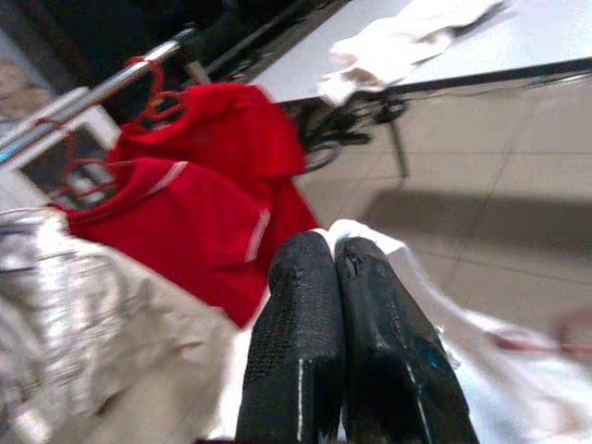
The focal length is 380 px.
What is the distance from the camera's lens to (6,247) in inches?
22.88

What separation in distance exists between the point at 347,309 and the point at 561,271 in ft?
3.601

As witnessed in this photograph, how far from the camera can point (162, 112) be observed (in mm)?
690

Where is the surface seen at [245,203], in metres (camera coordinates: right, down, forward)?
(-0.097, -0.034, 0.662)

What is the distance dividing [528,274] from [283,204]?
0.677m

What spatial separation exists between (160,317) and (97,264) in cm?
13.8

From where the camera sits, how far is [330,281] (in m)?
0.073

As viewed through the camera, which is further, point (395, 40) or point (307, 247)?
point (395, 40)

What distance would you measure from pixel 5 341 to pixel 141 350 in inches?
7.80

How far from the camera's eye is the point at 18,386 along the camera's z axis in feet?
1.777

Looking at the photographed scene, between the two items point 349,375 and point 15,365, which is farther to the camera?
point 15,365

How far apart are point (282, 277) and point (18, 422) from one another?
660 mm

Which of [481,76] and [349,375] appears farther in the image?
[481,76]

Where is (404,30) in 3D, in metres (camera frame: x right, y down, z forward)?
(0.176, -0.324, 0.630)

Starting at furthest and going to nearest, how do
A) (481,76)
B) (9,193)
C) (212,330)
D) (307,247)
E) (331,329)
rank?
(9,193), (212,330), (481,76), (307,247), (331,329)

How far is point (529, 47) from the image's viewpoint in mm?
505

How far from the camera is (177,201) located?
2.013ft

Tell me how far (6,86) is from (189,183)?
906 millimetres

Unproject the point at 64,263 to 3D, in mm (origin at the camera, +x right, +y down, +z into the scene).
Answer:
(-322, 56, 505)

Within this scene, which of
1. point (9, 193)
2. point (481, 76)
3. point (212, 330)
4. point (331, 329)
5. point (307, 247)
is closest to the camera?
point (331, 329)

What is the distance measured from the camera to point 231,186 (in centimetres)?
64.0

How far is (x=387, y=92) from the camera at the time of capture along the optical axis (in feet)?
1.970

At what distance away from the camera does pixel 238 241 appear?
669 mm
